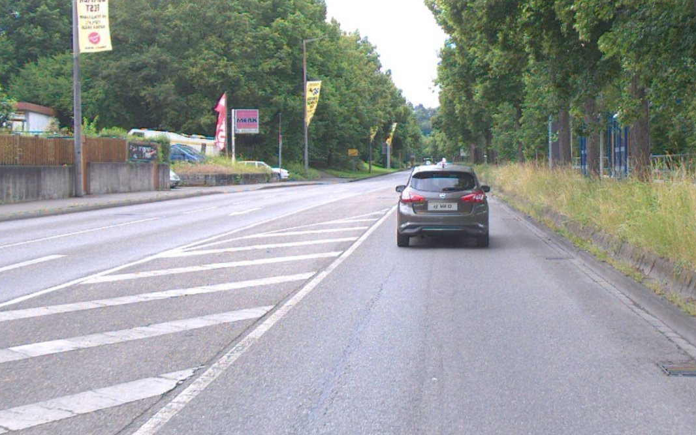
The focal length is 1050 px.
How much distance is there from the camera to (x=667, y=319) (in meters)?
10.5

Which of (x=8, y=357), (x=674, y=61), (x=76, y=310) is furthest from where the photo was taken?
(x=674, y=61)

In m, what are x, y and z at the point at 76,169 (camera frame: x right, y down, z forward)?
(-9.87, -1.72, 39.97)

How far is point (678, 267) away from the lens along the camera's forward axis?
12.3 m

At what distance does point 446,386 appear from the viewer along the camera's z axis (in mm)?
7378

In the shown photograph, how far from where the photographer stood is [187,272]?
602 inches

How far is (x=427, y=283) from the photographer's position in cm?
1370

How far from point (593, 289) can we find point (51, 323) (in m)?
6.45

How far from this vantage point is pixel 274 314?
10.9m

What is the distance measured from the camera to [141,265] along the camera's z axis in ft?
52.9

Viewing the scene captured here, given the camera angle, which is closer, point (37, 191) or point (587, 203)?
point (587, 203)

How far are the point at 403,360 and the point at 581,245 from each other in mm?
9959

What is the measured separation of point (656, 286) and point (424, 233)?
298 inches

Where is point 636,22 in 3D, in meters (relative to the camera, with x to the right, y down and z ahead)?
(5.32, -3.43, 18.91)

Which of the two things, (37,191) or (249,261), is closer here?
(249,261)

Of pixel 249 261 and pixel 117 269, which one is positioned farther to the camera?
pixel 249 261

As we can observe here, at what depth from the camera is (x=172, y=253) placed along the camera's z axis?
18.2 m

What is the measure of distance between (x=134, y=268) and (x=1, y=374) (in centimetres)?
772

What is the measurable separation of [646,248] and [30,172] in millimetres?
26017

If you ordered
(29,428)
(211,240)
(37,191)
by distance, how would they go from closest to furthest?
(29,428) < (211,240) < (37,191)

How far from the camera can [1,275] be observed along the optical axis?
15.0 meters

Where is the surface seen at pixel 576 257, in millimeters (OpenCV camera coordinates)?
(3886, 656, 17687)

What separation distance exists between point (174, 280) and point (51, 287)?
157cm
